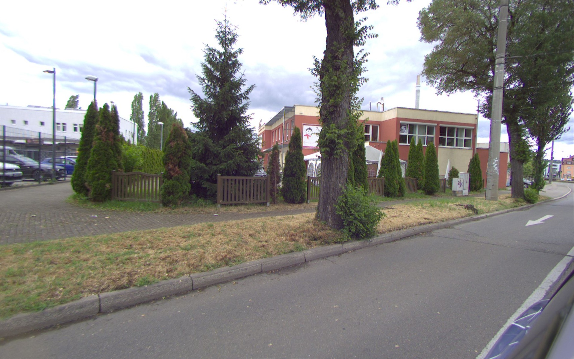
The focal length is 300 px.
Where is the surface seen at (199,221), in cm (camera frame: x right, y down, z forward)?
(-218, 115, 777)

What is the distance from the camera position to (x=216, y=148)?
10.8 m

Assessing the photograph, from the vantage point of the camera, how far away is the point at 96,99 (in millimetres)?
10937

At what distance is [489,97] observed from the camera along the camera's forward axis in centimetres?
1979

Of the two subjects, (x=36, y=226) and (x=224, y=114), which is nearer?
(x=36, y=226)

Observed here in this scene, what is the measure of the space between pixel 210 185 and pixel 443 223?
7.67 m

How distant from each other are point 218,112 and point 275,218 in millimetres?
5692

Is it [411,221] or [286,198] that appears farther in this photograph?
[286,198]

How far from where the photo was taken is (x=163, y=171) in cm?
960

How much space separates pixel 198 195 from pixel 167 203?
168cm

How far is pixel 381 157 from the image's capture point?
57.4ft

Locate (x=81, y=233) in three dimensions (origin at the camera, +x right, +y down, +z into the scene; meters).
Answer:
(-4.12, 1.13, 6.08)

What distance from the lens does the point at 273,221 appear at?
7077mm

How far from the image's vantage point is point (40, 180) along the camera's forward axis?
49.8 ft

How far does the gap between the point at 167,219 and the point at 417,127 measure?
2526 centimetres

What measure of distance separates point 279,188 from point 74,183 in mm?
7307

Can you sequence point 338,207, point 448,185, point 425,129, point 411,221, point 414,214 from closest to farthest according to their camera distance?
1. point 338,207
2. point 411,221
3. point 414,214
4. point 448,185
5. point 425,129

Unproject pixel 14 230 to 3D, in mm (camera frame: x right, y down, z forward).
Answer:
(-5539, 1078, 6123)

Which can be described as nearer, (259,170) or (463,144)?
(259,170)

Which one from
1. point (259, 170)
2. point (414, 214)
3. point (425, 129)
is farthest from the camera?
point (425, 129)

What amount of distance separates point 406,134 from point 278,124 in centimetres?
1426

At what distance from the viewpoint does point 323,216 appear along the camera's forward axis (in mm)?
6746

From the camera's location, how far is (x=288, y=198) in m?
12.0
